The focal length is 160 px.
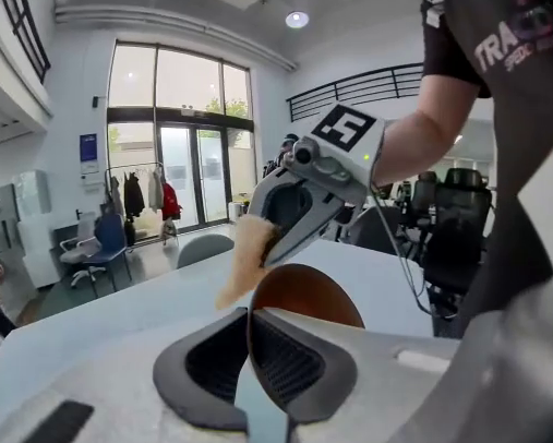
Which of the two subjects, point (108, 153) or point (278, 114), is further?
point (278, 114)

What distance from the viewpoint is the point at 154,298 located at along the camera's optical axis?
0.332 meters

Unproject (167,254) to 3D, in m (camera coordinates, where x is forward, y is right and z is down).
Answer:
(2.199, -1.698, 0.527)

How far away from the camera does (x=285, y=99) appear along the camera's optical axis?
4637mm

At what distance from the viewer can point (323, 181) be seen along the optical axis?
175 mm

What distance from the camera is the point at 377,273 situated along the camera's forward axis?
48.3 centimetres

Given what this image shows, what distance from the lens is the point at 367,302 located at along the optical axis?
1.182 feet

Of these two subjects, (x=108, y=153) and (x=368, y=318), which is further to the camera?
(x=108, y=153)

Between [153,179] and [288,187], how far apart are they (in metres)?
2.927

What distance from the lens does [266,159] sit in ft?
14.381

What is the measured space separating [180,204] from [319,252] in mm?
3385

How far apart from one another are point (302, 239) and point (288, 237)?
1.4 cm

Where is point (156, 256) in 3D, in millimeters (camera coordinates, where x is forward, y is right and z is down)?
(2105, -1847, 556)

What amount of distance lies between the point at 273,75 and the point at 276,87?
41.4 centimetres

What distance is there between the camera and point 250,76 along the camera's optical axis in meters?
3.872

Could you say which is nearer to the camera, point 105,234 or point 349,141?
point 349,141

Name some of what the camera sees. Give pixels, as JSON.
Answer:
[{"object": "brown bowl", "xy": [309, 291]}]

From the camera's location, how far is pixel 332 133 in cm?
16.7
